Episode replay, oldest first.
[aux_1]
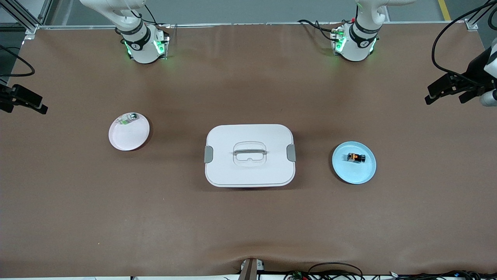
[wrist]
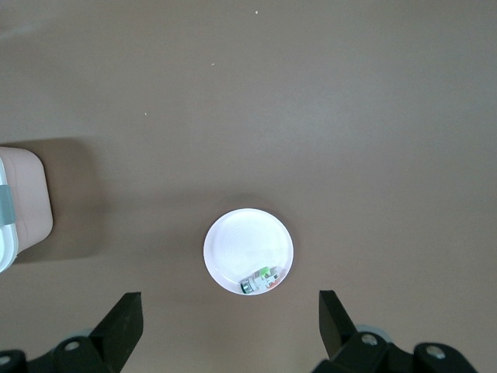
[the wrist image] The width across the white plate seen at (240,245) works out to 0.184 m.
